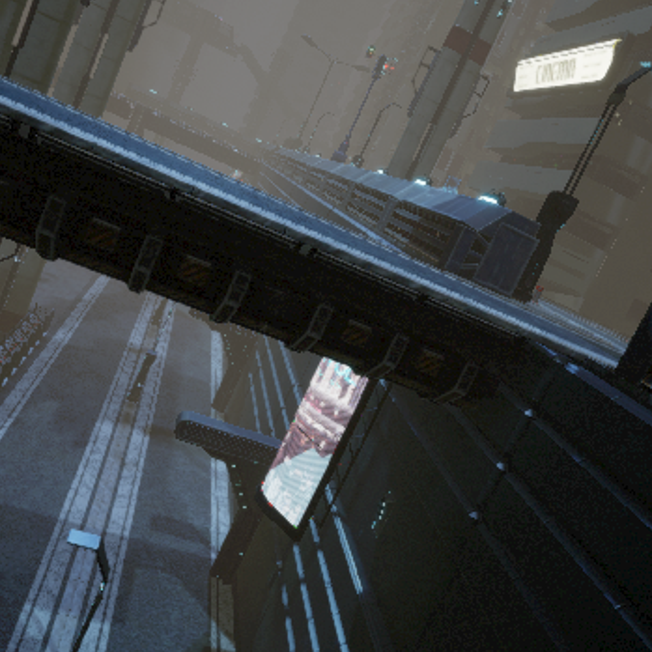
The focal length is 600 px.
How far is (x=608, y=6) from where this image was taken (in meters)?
34.0

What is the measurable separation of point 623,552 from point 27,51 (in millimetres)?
17603

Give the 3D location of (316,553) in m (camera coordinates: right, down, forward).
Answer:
(-0.22, 5.30, 14.61)

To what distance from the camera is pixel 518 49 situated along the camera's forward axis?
54392 millimetres

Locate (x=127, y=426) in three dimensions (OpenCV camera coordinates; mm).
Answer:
(-8403, 4148, 25829)

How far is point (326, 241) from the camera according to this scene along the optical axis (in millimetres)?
7884

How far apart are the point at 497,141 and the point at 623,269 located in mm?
12647

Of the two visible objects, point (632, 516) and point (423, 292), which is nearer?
point (632, 516)

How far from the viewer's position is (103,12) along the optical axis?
81.6 ft

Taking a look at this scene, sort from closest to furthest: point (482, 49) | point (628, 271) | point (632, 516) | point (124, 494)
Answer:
point (632, 516), point (124, 494), point (482, 49), point (628, 271)

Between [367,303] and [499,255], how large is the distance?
692 cm

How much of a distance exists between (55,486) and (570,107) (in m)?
33.6

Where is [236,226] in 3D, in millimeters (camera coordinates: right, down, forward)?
(-1253, -1419, 8271)

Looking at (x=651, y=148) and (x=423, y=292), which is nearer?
(x=423, y=292)

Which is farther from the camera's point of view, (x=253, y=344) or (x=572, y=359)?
(x=253, y=344)

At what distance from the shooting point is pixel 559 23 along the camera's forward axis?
38039 mm

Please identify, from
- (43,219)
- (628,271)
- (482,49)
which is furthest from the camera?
(628,271)

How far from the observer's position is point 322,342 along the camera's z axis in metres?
9.87

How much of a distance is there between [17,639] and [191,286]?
1137 centimetres

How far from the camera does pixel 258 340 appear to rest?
2966 cm

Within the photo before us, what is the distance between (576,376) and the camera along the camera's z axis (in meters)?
8.56

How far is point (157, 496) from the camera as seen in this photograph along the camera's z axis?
22429mm

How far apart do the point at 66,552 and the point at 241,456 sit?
224 inches
